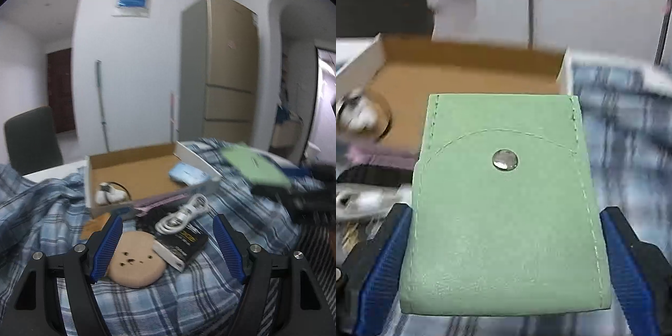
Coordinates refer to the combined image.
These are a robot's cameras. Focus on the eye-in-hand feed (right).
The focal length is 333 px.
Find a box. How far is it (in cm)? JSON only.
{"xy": [472, 65], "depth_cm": 39.9}
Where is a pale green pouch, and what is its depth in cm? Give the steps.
Location: (504, 212)
Opposite edges: (411, 205), (598, 205)
Span in the image = 598 − 411 = 187 px
Actual span ≈ 6.8 cm
Depth = focal length × actual span ÷ span in the image = 333 × 6.8 ÷ 187 = 12.1 cm
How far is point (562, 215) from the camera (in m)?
0.11
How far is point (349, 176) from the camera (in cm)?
23.6
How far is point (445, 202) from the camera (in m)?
0.12
